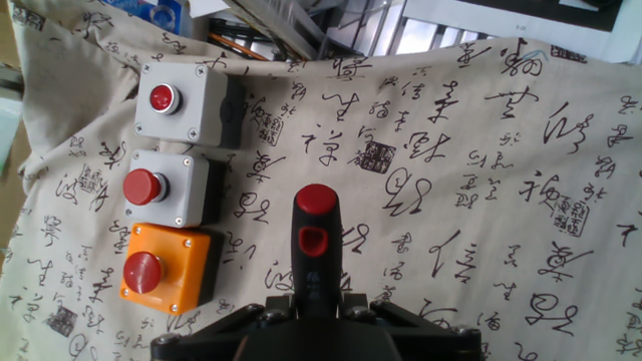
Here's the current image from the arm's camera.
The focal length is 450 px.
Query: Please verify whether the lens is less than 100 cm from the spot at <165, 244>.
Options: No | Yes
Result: Yes
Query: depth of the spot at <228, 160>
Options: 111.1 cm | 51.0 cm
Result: 51.0 cm
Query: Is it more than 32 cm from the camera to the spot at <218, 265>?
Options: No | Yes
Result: Yes
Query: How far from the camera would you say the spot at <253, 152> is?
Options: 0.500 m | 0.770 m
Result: 0.500 m
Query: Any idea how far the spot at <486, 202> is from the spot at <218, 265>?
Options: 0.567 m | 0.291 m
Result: 0.291 m
